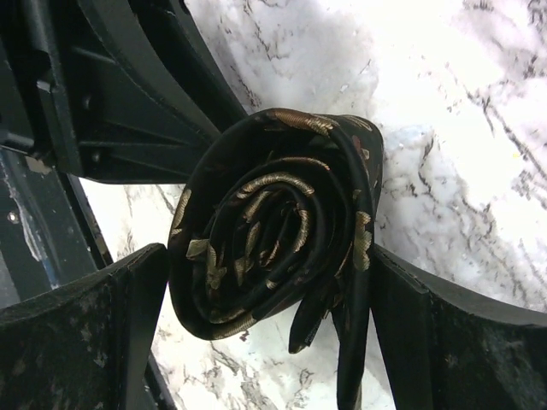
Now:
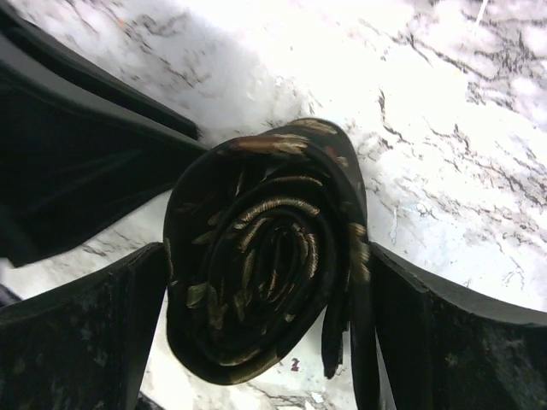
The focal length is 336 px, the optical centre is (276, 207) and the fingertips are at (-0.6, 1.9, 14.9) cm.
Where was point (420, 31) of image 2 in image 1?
[499, 98]
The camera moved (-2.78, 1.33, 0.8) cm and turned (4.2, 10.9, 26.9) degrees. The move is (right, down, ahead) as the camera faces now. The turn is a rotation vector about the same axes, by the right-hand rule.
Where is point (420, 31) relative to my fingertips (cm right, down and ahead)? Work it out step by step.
Same point in image 1: (499, 98)
Lens distortion: small
Without the rotation = (499, 98) rotated by (-4.2, -10.9, -26.9) degrees = (356, 67)
Disparity in x = 356 − 420 = -64 px
Pixels from centre = 356 − 276 = 80 px
Depth = (focal length × move right − pixels from centre × move ahead) / disparity = (336 × (-2.78) − 80 × 0.8) / (-64) = (-934.08 − 64) / (-64) = -998.08 / (-64) = 15.6 cm
Right of the camera ≈ 6.8 cm
Down from the camera ≈ -8.3 cm
Offset = (right, down, depth) − fingertips = (6.8, -8.3, 15.6) − (-0.6, 1.9, 14.9) = (7.4, -10.2, 0.7) cm
Between the fingers? no
